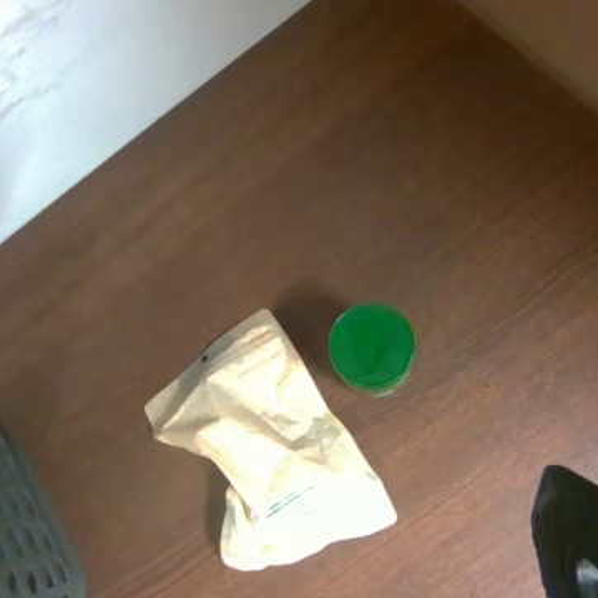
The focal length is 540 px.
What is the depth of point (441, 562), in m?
0.437
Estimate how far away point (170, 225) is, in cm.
58.2
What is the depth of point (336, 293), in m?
0.519
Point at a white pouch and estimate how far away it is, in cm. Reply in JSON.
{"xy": [240, 412], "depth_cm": 46.9}
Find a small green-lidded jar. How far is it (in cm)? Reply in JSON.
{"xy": [372, 339], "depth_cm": 41.6}
